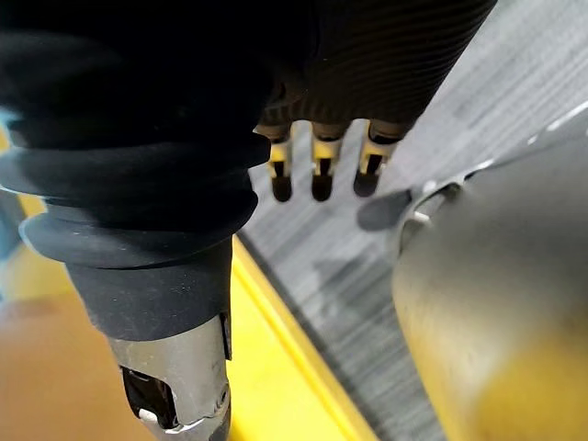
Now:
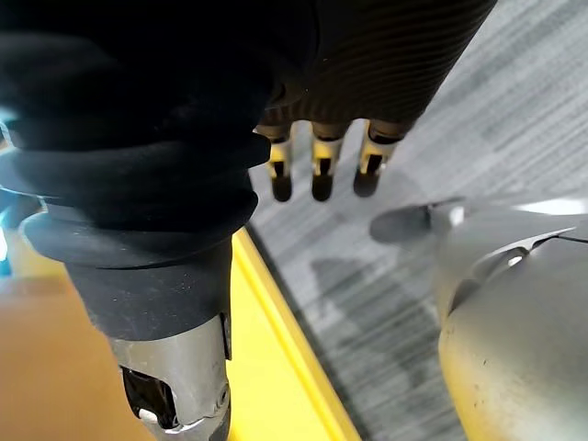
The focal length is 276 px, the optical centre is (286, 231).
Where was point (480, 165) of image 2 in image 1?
[456, 144]
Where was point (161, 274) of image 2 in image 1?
on the gripper
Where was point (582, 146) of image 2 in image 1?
[552, 113]
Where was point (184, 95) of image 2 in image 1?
on the gripper
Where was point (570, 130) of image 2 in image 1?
[538, 99]
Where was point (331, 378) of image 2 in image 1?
[335, 371]
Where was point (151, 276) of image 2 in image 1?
on the gripper
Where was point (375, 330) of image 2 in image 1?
[374, 317]
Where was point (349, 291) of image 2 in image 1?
[344, 282]
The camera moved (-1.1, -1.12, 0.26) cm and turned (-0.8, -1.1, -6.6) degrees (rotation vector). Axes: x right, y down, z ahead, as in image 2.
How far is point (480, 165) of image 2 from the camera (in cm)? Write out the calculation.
Same point in image 1: (456, 144)
Lens distortion: small
Without the rotation = (456, 144) rotated by (0.8, 1.1, 6.6) degrees = (473, 159)
Shift in x = 473 − 480 = -7 px, too small to triangulate
Depth by eye ≈ 49.1 cm
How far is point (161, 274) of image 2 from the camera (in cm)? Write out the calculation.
Same point in image 1: it moves with the camera, so can't triangulate
Depth by eye ≈ 6.3 cm
